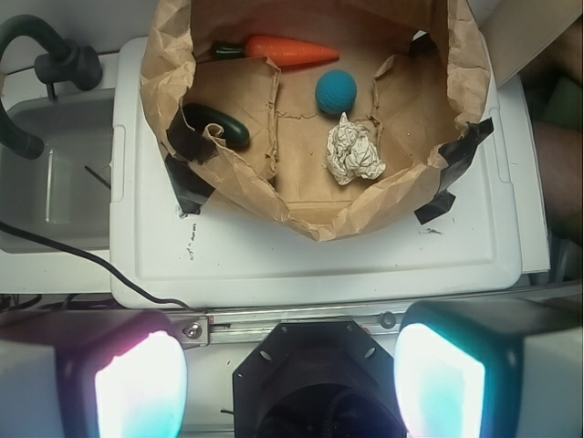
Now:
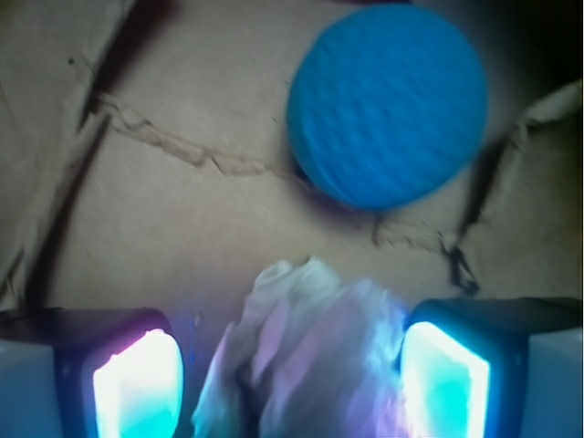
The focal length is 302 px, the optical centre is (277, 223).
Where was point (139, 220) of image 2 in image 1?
[292, 134]
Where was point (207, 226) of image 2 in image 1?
[307, 131]
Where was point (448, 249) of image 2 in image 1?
[369, 118]
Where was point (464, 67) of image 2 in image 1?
[345, 78]
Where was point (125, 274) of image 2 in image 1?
[293, 146]
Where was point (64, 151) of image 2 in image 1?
[273, 124]
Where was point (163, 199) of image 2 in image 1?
[295, 128]
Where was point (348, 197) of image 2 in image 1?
[334, 110]
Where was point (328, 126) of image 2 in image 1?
[324, 98]
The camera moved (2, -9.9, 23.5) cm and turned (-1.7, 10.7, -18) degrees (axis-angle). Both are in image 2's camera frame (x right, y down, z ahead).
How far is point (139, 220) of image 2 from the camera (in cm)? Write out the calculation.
In image 1: (292, 134)
Lens distortion: small
With the camera's turn undone = (292, 134) rotated by (1.7, -10.7, 18) degrees = (265, 125)
Shift in x = 265 − 139 = 126 px
Pixels from centre = 265 − 277 = -12 px
Depth = (focal length × move right − pixels from centre × move ahead) ÷ shift = (302 × 2 − (-12) × 23.5) ÷ 126 = (604 − (-282)) ÷ 126 = 886 ÷ 126 = 7.0 cm
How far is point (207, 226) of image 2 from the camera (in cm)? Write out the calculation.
In image 1: (307, 131)
Lens distortion: small
With the camera's turn undone = (307, 131) rotated by (1.7, -10.7, 18) degrees = (280, 127)
Shift in y = 127 − 226 = -99 px
Pixels from centre = 127 − 223 = -96 px
Depth = (focal length × move down − pixels from centre × move ahead) ÷ shift = (302 × (-9.9) − (-96) × 23.5) ÷ (-99) = (-2989.8 − (-2256)) ÷ (-99) = -733.8 ÷ (-99) = 7.4 cm
